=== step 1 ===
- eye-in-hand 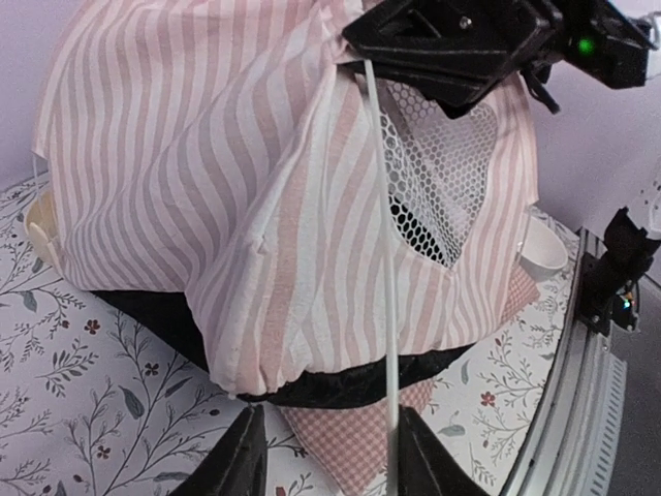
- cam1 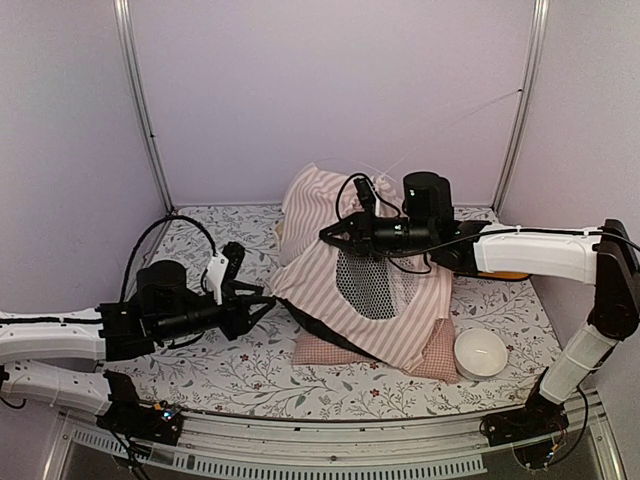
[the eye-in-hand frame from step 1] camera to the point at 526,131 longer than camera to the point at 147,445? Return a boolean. True
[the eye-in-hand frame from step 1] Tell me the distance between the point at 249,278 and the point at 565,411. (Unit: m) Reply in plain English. The distance separating the point at 249,278 and the point at 565,411 is roughly 0.391 m.
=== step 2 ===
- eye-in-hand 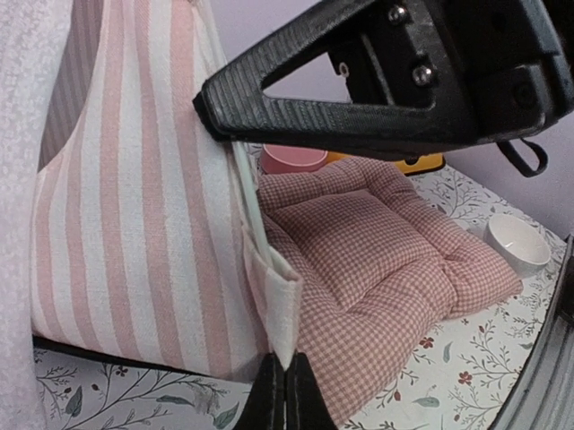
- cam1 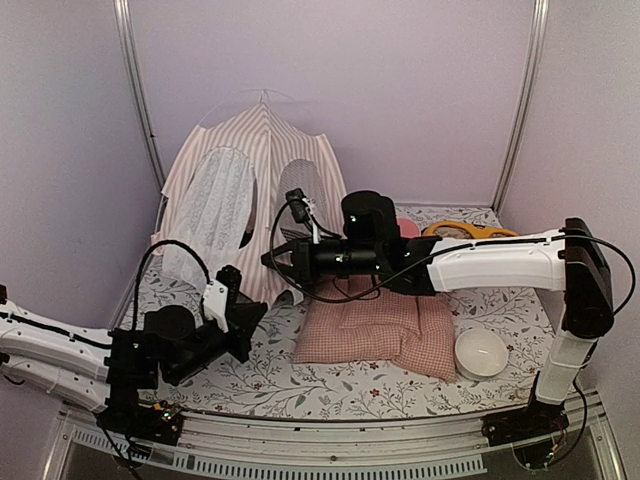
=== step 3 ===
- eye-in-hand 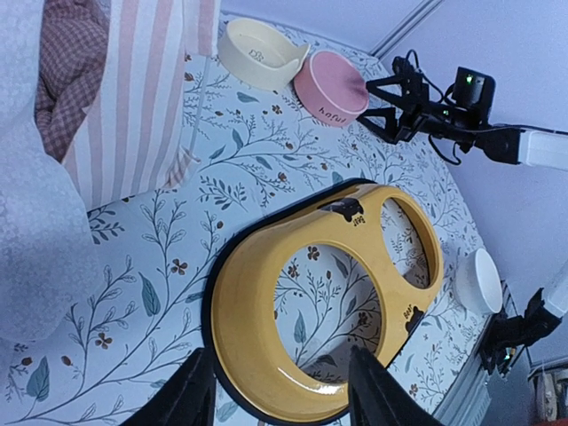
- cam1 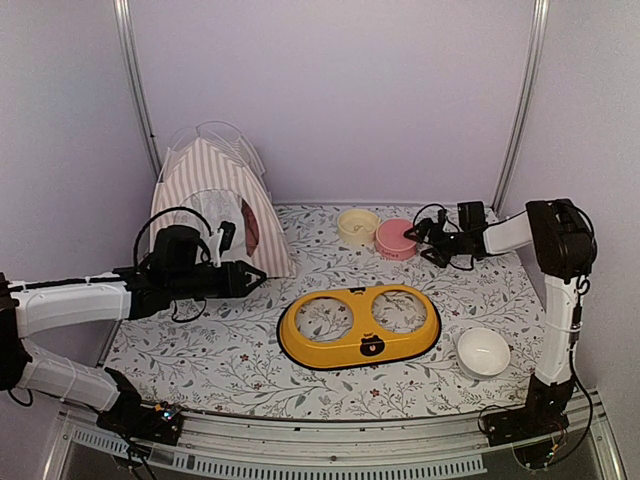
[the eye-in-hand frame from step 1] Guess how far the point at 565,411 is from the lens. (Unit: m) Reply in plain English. The point at 565,411 is at a depth of 0.302 m.
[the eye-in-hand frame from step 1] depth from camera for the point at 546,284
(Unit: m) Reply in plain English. Relative to the camera, the point at 546,284 sits at a depth of 0.459 m.
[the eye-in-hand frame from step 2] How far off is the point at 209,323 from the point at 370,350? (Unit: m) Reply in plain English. The Euclidean distance from the point at 370,350 to the point at 209,323 measures 0.182 m.
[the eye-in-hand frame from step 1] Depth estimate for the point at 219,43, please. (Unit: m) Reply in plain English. Relative to the camera, the point at 219,43 sits at a depth of 0.195 m.
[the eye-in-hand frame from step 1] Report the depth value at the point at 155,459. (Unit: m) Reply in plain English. The distance between the lens and the point at 155,459 is 0.214 m.
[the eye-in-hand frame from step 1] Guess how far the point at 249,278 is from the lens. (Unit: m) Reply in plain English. The distance from the camera to the point at 249,278 is 0.113 m.
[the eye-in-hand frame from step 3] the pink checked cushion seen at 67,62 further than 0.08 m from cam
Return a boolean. True
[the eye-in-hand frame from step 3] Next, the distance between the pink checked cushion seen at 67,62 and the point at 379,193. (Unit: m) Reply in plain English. Going straight from the pink checked cushion seen at 67,62 to the point at 379,193 covers 0.363 m.
